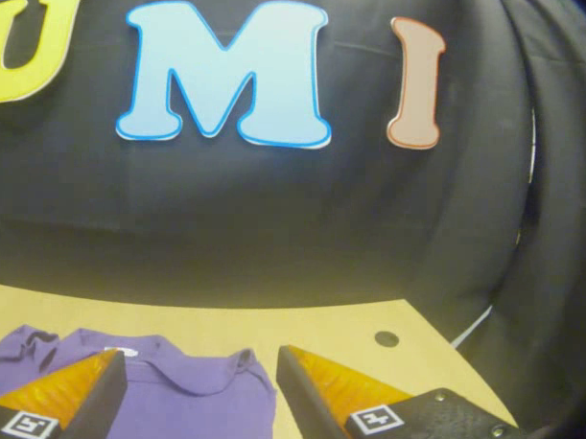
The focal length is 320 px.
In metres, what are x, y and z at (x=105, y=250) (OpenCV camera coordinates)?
(-0.331, 0.067, 0.474)

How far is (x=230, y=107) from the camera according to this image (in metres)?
0.451

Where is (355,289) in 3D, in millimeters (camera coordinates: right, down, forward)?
(144, 172, 657)

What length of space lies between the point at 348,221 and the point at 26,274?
2.178 feet

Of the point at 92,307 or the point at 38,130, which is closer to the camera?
the point at 38,130

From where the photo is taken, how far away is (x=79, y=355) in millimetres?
325

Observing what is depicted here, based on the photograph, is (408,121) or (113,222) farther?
(408,121)

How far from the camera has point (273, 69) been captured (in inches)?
17.63

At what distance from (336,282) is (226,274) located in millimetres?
231

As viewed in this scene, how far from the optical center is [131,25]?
37.3 centimetres

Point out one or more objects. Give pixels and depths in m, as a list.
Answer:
- garment (178, 412): 0.299 m

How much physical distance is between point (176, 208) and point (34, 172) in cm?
28.3

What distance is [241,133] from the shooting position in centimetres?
46.6

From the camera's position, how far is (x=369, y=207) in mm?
591

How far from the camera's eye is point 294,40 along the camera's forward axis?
1.450 feet

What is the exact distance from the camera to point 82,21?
1.125 feet

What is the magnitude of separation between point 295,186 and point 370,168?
0.154 metres

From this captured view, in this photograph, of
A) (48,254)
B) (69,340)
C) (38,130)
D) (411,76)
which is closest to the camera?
(69,340)
